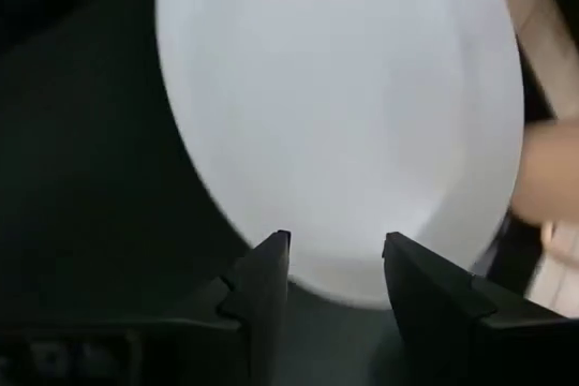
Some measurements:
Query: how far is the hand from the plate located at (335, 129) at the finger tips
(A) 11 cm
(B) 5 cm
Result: (A) 11 cm
